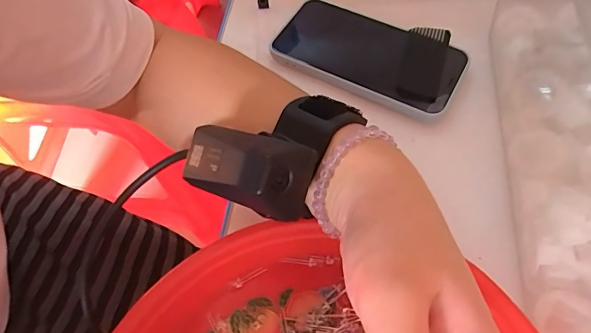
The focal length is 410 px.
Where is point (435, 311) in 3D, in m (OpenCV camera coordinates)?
(0.047, 0.049, 0.137)

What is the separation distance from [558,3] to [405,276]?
0.31 metres

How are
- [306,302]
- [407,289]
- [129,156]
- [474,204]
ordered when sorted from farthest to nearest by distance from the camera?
[129,156]
[474,204]
[306,302]
[407,289]

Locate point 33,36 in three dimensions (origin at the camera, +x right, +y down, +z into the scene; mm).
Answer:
(-139, -69, 229)

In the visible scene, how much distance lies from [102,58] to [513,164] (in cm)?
26.9

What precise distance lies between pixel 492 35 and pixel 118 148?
3.170 ft

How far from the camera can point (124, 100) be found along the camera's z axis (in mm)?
300

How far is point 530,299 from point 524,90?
0.460 feet

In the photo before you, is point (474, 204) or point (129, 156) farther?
point (129, 156)

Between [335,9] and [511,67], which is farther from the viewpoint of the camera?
[335,9]

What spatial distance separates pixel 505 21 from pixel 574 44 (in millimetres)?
53

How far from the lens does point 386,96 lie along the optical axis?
29.8cm

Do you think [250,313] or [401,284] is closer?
[401,284]

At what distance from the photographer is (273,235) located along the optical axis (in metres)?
0.24

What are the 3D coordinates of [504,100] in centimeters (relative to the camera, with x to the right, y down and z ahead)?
(14.7, -4.6, 28.1)

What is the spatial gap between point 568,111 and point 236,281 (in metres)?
0.25

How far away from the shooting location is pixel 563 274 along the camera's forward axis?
0.719ft

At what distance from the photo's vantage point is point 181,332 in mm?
238

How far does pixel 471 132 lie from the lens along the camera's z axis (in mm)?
285

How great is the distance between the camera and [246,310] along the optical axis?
0.792 ft

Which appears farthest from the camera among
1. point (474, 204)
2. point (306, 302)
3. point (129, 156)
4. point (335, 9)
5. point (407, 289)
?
point (129, 156)

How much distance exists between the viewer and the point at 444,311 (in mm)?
137

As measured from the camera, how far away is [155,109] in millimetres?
289
